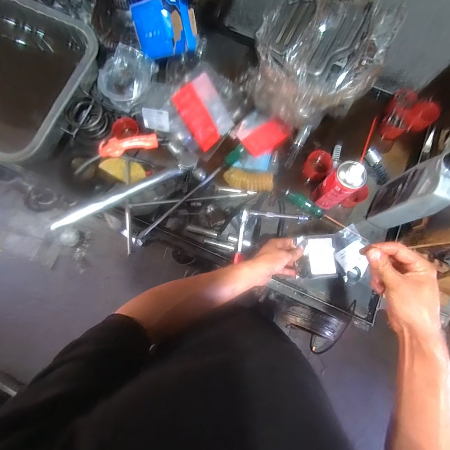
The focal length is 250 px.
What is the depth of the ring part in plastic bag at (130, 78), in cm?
67.3
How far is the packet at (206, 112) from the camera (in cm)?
67.8
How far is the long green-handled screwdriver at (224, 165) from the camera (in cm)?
65.8
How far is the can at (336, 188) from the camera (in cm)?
59.0
